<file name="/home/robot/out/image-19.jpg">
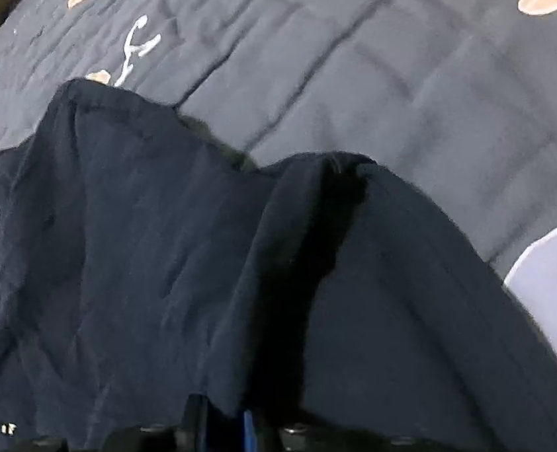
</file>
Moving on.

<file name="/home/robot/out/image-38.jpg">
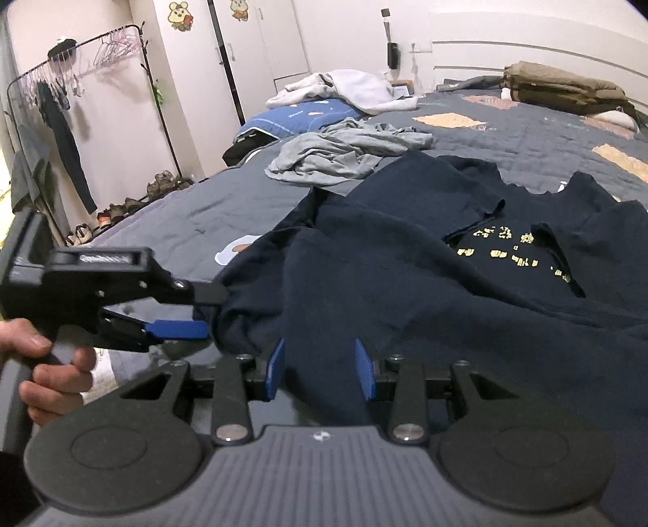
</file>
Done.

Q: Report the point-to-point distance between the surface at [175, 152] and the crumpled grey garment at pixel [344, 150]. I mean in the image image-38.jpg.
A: 1936 millimetres
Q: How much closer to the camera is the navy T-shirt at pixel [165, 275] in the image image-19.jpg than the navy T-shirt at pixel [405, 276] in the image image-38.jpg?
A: 48 millimetres
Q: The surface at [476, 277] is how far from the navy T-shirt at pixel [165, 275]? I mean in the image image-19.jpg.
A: 107 millimetres
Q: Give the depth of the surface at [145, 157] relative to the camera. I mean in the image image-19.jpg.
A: 205 millimetres
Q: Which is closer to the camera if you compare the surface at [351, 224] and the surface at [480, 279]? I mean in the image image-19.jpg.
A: The surface at [480, 279]
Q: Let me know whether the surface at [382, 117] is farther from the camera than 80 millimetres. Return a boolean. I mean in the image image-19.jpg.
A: True
